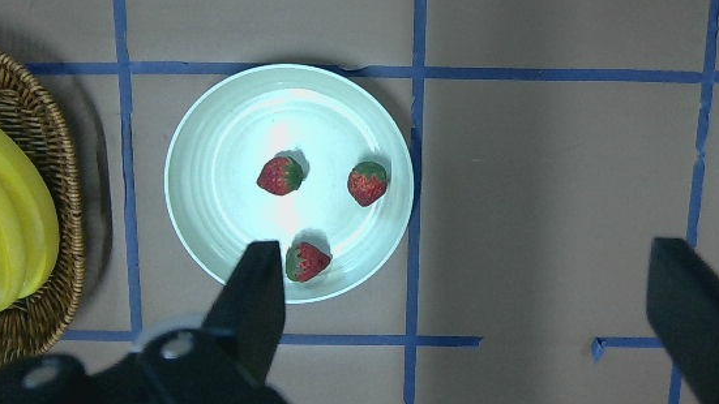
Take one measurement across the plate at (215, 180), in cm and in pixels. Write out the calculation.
True size: about 19.9 cm
Edges: (170, 143), (408, 219)
Size in pixels = sqrt((408 - 170)^2 + (219 - 143)^2) = 250 px
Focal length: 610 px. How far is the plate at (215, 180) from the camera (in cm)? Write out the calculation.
Depth = focal length * true size / size in pixels = 610 * 19.9 / 250 = 48.6 cm
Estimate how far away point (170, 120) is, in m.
0.500
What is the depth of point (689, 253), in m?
0.135
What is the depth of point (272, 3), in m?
0.486
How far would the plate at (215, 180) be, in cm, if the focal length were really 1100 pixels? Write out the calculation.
Depth = focal length * true size / size in pixels = 1100 * 19.9 / 250 = 87.6 cm
